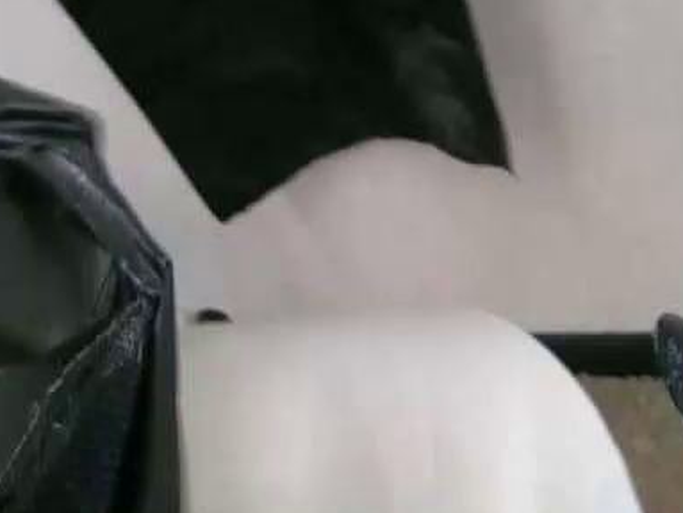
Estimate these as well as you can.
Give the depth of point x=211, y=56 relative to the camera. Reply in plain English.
Point x=211, y=56 is at a depth of 464 millimetres.
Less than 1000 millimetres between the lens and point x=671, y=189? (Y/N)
Y.
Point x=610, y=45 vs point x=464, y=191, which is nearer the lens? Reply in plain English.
Of point x=610, y=45 and point x=464, y=191, nearest the camera position is point x=610, y=45.
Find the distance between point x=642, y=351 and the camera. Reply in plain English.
The camera sees point x=642, y=351 at a depth of 593 millimetres.
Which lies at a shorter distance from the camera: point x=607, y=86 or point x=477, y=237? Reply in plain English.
Between point x=607, y=86 and point x=477, y=237, the lens is nearest to point x=607, y=86.
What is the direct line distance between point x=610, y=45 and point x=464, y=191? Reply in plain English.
Point x=610, y=45 and point x=464, y=191 are 167 millimetres apart.
